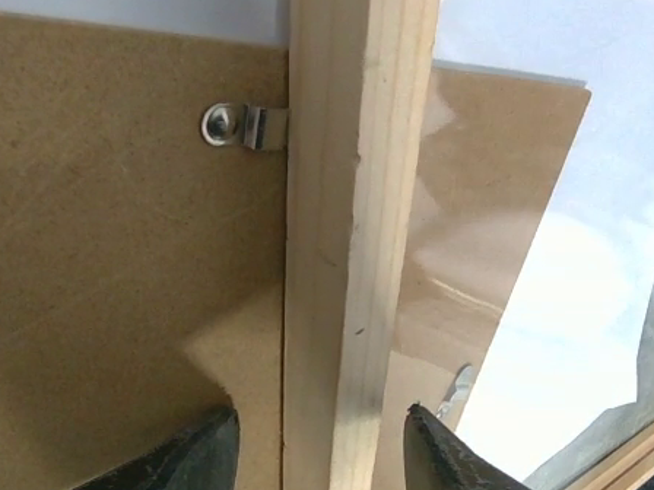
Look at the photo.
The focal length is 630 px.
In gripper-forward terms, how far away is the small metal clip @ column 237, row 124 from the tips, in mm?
20 millimetres.
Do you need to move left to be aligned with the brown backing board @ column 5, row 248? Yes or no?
Yes
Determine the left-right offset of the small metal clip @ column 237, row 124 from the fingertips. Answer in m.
0.013 metres left, approximately.
